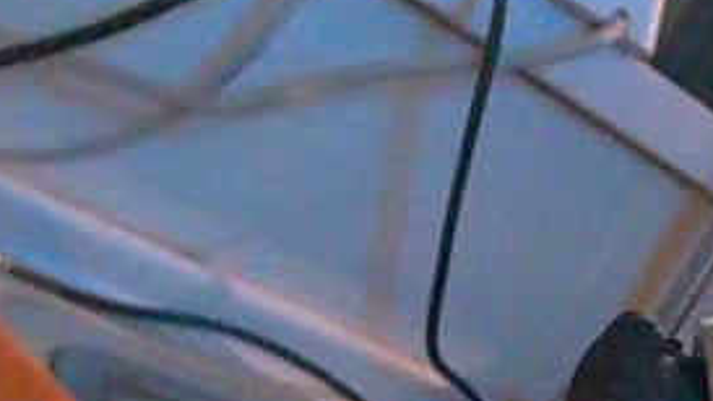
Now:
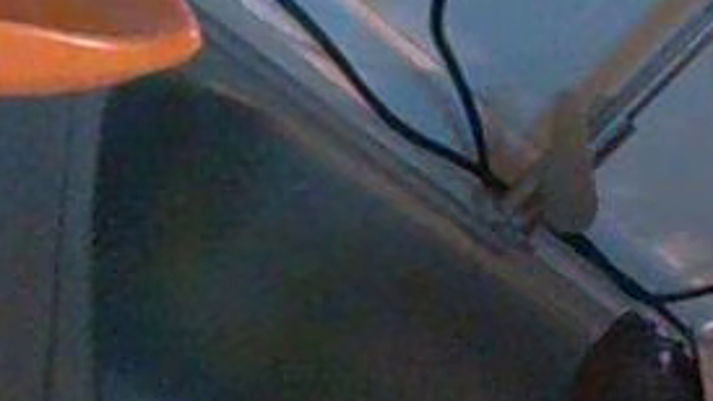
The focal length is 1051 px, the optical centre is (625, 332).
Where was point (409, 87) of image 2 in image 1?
out of view
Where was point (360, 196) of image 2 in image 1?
out of view
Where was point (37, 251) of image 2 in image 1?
out of view
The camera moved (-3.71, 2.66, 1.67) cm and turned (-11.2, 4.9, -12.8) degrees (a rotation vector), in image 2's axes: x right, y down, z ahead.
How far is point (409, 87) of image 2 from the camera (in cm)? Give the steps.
In image 1: out of view, so can't triangulate
Estimated depth: about 52.9 cm
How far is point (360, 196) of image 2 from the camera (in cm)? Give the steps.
In image 1: out of view, so can't triangulate
Estimated depth: about 44.5 cm
